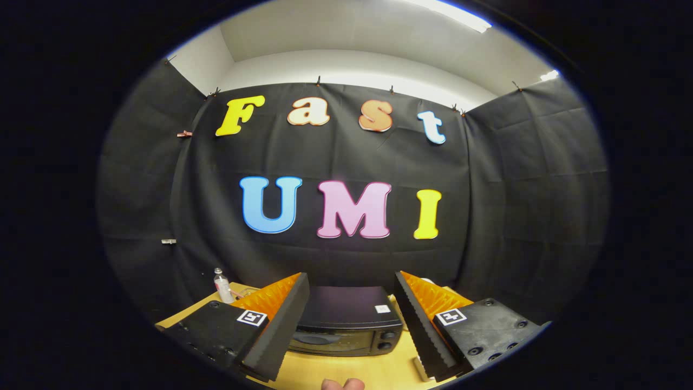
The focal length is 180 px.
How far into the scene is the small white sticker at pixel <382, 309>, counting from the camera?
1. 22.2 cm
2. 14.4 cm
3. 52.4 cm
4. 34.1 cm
4
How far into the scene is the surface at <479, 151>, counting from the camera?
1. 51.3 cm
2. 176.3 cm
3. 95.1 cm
3
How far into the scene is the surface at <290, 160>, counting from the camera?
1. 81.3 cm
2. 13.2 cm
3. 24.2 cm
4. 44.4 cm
1
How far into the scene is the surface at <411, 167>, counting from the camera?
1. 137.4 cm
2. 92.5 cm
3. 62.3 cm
2
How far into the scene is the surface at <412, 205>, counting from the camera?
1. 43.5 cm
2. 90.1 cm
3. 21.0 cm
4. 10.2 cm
2
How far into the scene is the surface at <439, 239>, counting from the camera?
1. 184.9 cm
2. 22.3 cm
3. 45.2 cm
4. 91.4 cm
4
